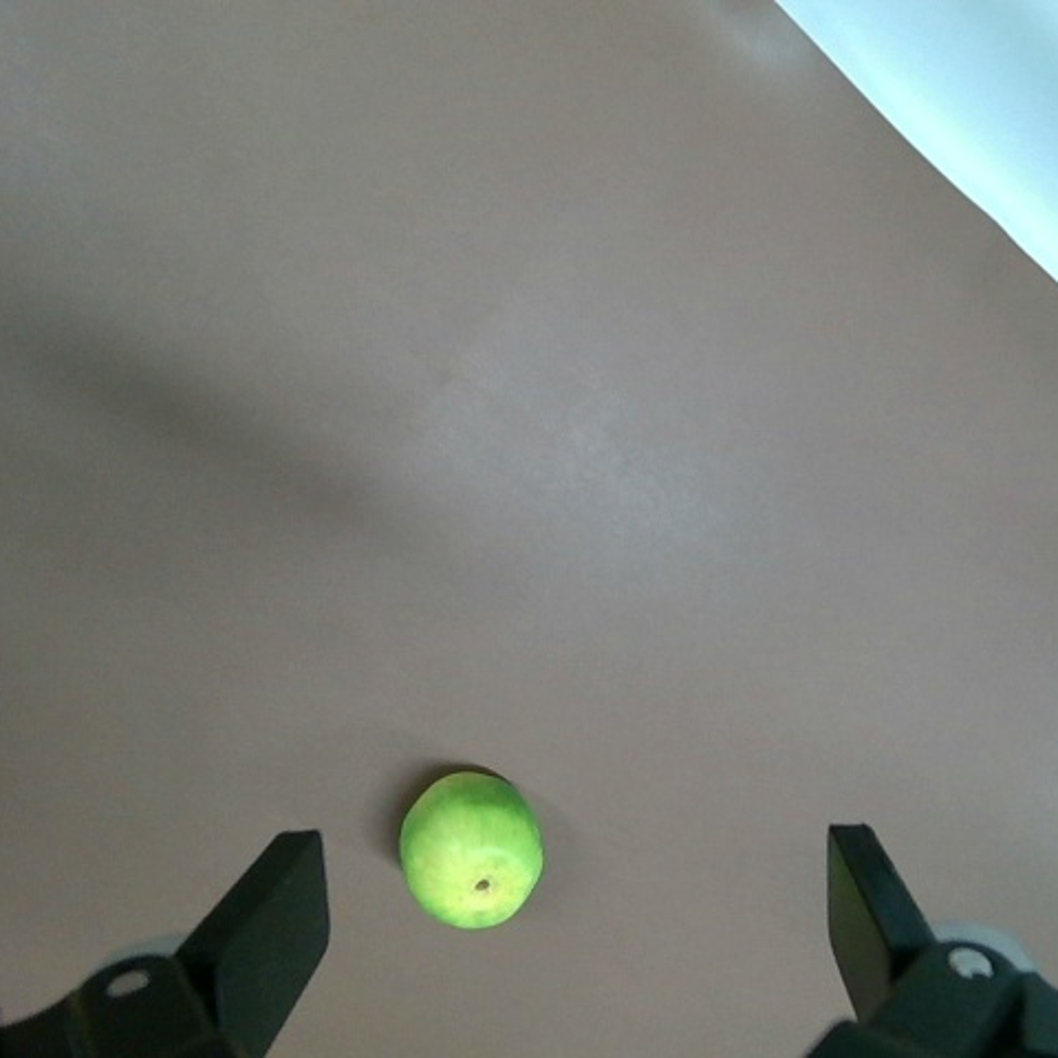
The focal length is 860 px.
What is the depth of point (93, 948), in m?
0.466
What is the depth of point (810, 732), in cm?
55.4
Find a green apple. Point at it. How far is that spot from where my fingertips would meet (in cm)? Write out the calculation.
Where the fingertips would meet: at (577, 843), depth ≈ 16.4 cm
Green apple: at (468, 847), depth ≈ 44.3 cm
Ahead = object depth - fingertip depth = 44.3 - 16.4 = 27.9 cm
Right of the fingertips ≈ -7.5 cm
Down from the fingertips ≈ 10.4 cm
Straight-line distance = sqrt(ahead^2 + right^2 + down^2) = sqrt(27.9^2 + (-7.5)^2 + 10.4^2) = 30.7 cm
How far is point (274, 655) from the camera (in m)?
0.466
